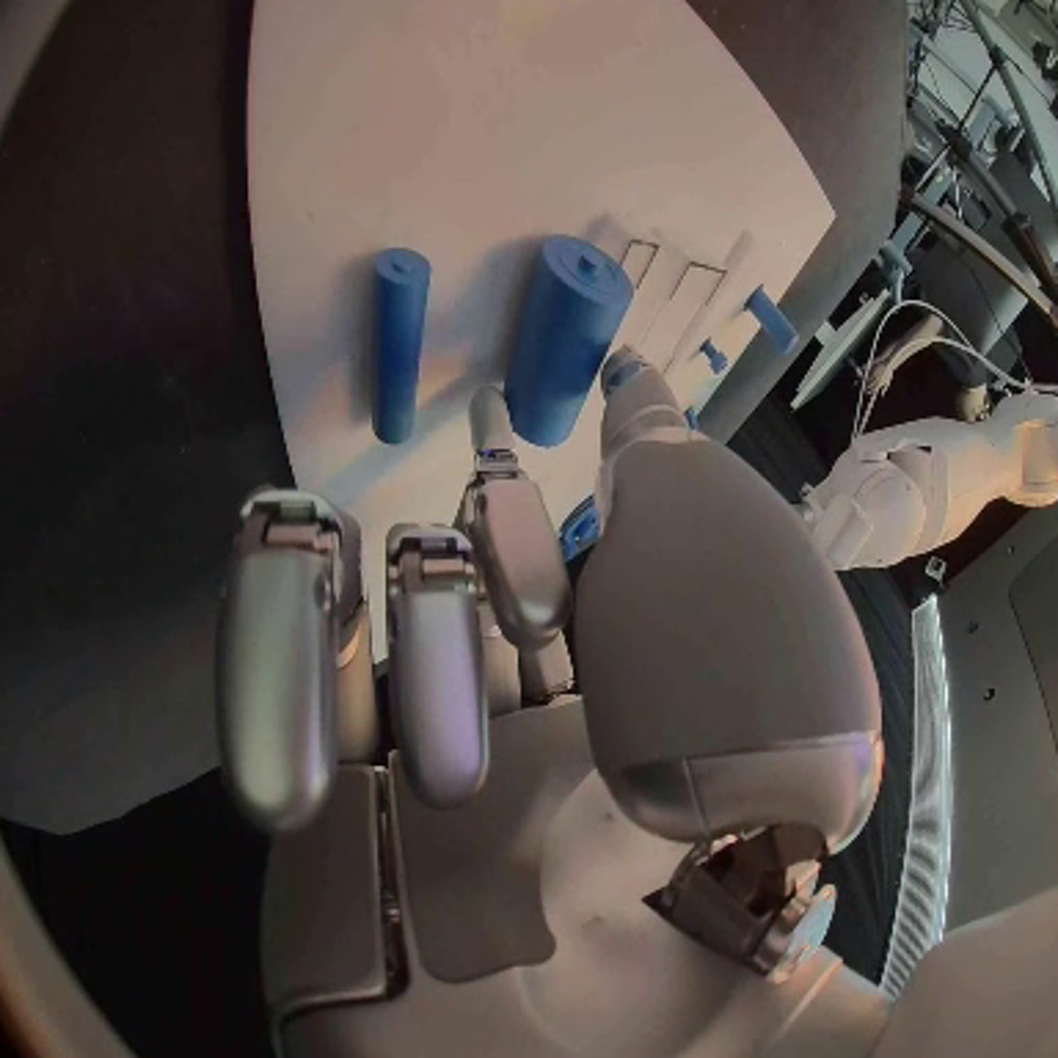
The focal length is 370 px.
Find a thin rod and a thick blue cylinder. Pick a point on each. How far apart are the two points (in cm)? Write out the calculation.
Thin rod: pixel (398, 340), depth ≈ 8.7 cm
Thick blue cylinder: pixel (566, 334), depth ≈ 11.2 cm
Difference in the image plane ≈ 4.4 cm
Depth difference = 11.2 − 8.7 = 2.5 cm
Straight-line distance = √(difference in the image plane² + depth difference²) = √(4.4² + 2.5²) = 5.1 cm
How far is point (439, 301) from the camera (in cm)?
10.6
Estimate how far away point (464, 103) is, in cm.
6.9
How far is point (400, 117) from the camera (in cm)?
6.2
